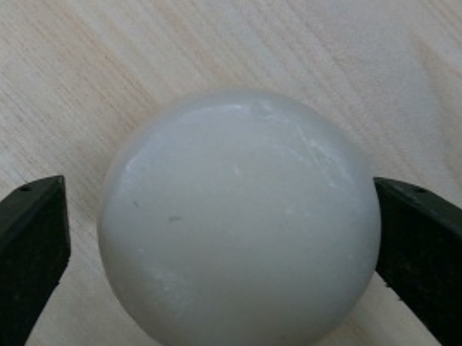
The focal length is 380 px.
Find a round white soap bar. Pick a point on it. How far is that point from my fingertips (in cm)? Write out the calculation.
Where the fingertips would meet: pixel (213, 200), depth ≈ 11.2 cm
Round white soap bar: pixel (238, 219), depth ≈ 7.7 cm
Forward = object depth - fingertip depth = 7.7 - 11.2 = -3.5 cm
Right of the fingertips ≈ 0.2 cm
Down from the fingertips ≈ 0.1 cm
Distance = √(forward² + right² + down²) = √((-3.5)² + 0.2² + 0.1²) = 3.5 cm
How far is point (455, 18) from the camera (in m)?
0.110
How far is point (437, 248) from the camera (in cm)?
7.1
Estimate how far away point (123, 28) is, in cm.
11.2
